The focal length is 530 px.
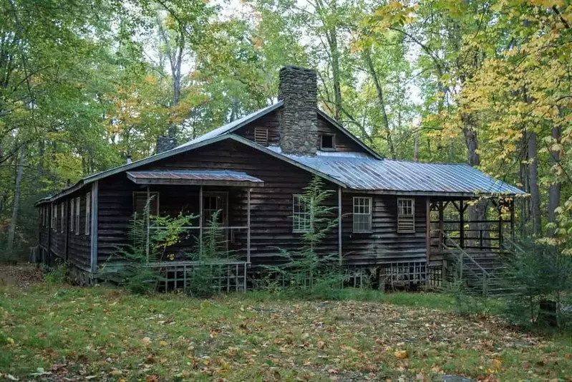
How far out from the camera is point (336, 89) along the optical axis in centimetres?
3672

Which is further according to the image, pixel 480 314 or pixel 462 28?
pixel 462 28

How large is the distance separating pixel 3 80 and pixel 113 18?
12.9m

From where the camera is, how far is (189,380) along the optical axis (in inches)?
253

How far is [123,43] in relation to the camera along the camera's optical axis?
1267 centimetres

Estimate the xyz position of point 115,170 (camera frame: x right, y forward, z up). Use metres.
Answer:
(-4.87, 15.16, 0.57)

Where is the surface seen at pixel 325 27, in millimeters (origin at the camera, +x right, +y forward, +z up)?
(2558, 34438, 10604)

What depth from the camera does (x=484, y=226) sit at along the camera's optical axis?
1203 inches

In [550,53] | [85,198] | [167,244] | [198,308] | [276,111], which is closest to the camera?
[550,53]

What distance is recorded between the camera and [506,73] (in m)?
13.5

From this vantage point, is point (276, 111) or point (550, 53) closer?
point (550, 53)

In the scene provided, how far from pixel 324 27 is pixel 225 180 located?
22124 mm

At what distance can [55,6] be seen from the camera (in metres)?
11.8

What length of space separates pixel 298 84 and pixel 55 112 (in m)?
10.4

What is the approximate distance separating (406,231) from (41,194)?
24.7 meters

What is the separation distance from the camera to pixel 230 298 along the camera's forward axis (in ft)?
46.6

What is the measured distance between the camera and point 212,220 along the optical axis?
50.6ft

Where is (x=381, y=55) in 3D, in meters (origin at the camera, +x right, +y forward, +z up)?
(6.75, 37.56, 9.59)

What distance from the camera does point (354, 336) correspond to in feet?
31.8

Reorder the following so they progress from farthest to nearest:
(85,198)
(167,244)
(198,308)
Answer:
1. (85,198)
2. (167,244)
3. (198,308)

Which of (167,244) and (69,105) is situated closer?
(167,244)

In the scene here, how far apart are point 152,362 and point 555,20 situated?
27.4 feet

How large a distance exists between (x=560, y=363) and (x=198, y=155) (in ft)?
38.8
